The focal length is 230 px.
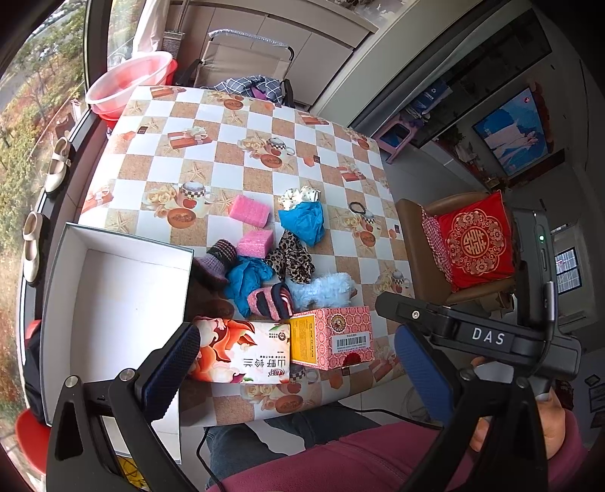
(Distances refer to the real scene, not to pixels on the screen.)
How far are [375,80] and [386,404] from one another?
6.404ft

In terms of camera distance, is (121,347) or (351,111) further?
(351,111)

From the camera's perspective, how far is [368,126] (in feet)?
4.69

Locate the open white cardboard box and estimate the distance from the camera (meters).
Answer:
(125, 303), 0.295 meters

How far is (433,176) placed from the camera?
2.02 m

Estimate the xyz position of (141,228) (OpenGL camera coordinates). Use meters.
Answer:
(-0.278, 0.054, -0.347)

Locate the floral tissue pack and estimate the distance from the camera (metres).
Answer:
[242, 350], 0.293 metres

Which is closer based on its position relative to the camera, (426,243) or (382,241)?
(382,241)

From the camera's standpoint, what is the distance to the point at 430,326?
4.46 inches

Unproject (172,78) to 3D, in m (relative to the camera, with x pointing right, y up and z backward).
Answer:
(-0.555, 0.799, -0.690)

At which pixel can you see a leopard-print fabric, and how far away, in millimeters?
(289, 257), 381 millimeters

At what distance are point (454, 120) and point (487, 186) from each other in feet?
4.83

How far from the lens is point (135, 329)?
0.951 ft

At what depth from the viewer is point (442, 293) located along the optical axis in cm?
80.1

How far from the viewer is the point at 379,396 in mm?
1078

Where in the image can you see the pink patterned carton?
(333, 337)

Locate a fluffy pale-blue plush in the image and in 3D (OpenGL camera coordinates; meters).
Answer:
(325, 290), at (0.048, -0.052, -0.380)

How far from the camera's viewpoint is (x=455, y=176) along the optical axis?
2362 millimetres

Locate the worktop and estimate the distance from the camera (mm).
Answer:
(235, 151), 479 mm

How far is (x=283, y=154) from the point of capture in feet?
1.75

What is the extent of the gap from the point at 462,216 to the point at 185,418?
47.53 inches

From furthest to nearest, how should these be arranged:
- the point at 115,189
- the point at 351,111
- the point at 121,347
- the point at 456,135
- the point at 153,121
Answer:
the point at 456,135 > the point at 351,111 > the point at 153,121 > the point at 115,189 > the point at 121,347

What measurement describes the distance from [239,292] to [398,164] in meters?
1.93
